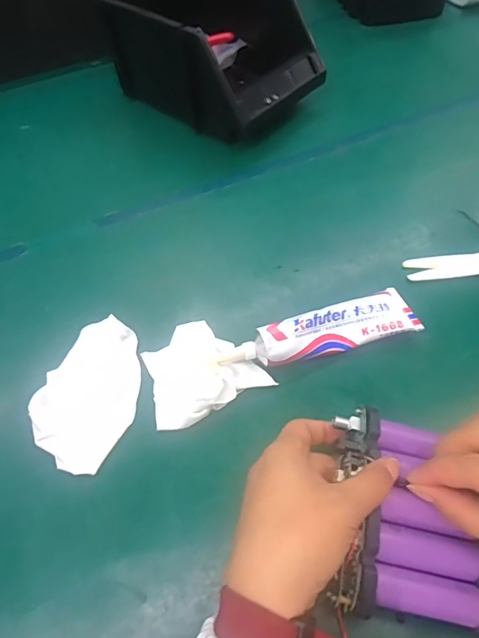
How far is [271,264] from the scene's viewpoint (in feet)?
1.386

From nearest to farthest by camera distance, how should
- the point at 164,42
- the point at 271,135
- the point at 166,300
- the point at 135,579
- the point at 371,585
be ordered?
the point at 371,585
the point at 135,579
the point at 166,300
the point at 164,42
the point at 271,135

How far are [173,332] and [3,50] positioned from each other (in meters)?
0.534

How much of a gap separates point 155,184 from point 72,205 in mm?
96

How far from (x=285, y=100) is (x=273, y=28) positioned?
0.422 feet

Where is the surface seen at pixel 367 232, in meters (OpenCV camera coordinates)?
(0.130, -0.088, 0.440)

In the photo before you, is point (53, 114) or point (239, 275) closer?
point (239, 275)

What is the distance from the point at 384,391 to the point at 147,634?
0.231m

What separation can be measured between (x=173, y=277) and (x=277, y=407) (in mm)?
166

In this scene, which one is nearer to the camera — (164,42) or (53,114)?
(164,42)

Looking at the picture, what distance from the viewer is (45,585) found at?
11.06 inches

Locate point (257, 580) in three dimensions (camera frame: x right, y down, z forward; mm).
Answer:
(9, 125, 207)

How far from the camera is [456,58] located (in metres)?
0.604

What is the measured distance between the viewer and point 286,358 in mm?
337

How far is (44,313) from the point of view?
402 millimetres

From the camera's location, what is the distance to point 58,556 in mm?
289

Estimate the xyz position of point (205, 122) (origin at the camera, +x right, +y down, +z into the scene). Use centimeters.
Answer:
(-4.1, -23.8, 52.3)

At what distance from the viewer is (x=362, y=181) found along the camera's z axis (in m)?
0.475

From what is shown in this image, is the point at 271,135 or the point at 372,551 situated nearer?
the point at 372,551

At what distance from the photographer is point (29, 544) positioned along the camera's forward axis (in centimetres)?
29.7

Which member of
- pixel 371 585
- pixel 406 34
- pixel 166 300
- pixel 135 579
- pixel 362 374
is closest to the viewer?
pixel 371 585

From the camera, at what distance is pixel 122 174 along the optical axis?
514 mm

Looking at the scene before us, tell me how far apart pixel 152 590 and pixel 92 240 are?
32.6cm
